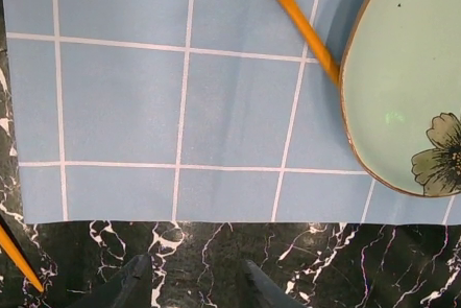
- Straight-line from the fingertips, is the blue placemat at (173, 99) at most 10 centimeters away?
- No.
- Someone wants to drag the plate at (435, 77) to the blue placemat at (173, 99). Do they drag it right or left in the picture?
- Left.
